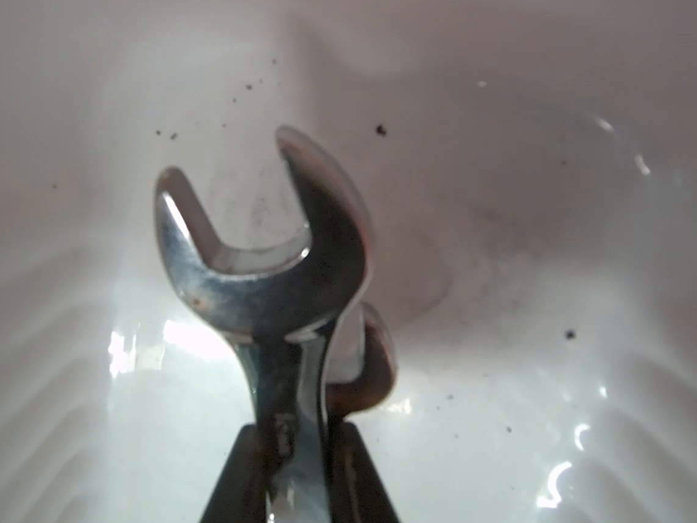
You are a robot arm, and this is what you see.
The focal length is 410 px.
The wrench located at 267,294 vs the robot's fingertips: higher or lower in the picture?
Higher
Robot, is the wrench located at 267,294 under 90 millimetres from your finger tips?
Yep
